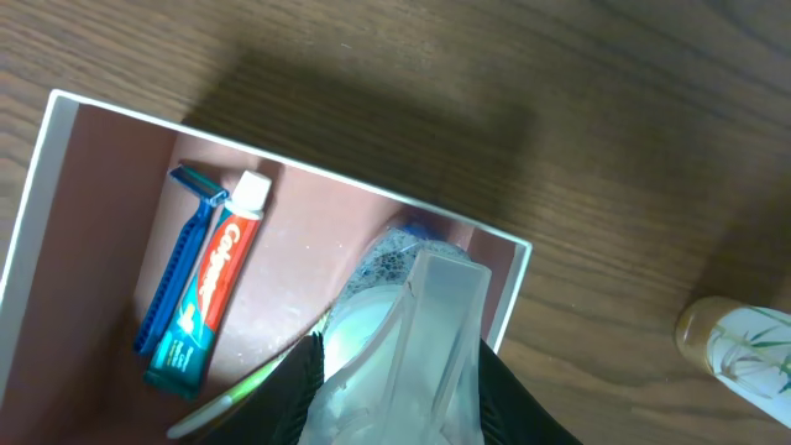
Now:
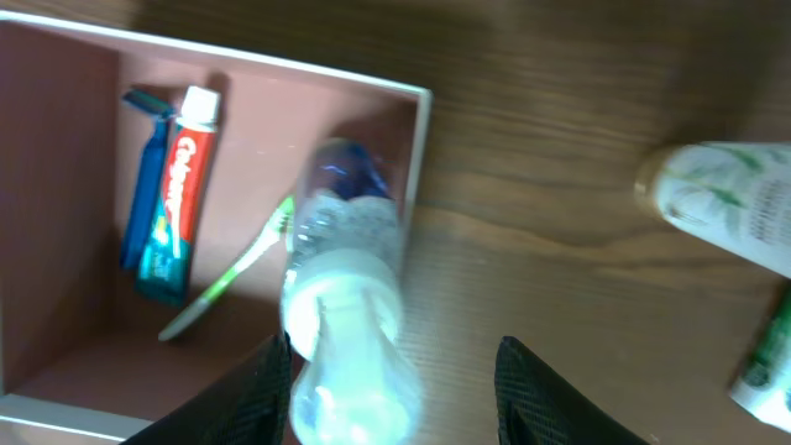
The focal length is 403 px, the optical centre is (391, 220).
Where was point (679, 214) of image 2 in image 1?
[735, 377]
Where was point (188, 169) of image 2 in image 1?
[228, 257]
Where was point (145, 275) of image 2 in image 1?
[159, 363]
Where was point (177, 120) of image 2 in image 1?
[226, 205]
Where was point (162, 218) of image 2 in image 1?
[192, 305]
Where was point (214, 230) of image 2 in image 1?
[242, 320]
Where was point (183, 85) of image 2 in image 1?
[235, 167]
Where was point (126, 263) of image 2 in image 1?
[142, 348]
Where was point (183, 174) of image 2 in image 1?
[222, 261]
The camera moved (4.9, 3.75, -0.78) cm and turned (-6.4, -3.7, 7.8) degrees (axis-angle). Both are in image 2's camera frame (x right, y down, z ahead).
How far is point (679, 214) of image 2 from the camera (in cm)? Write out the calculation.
In image 1: (735, 377)
Lens distortion: small
With the camera's turn undone = (735, 377) rotated by (6.4, 3.7, -7.8) degrees = (787, 285)
Disparity in x = 787 - 679 = 108 px
Pixels from centre = 787 - 391 = 396 px
Depth = (focal length * move right - pixels from centre * move ahead) / disparity = (403 * 4.9 - 396 * (-0.78)) / 108 = (1974.7 - (-308.88)) / 108 = 2283.58 / 108 = 21.1 cm
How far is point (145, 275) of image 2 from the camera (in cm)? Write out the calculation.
In image 1: (159, 363)
Lens distortion: small
With the camera's turn undone = (159, 363) rotated by (6.4, 3.7, -7.8) degrees = (217, 337)
Disparity in x = 217 - 145 = 72 px
Pixels from centre = 217 - 391 = -174 px
Depth = (focal length * move right - pixels from centre * move ahead) / disparity = (403 * 4.9 - (-174) * (-0.78)) / 72 = (1974.7 - 135.72) / 72 = 1838.98 / 72 = 25.5 cm
